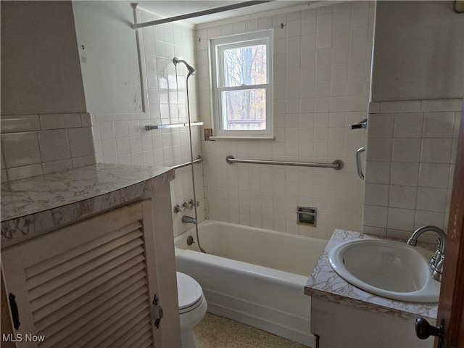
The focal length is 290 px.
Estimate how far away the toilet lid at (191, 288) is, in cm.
163.3
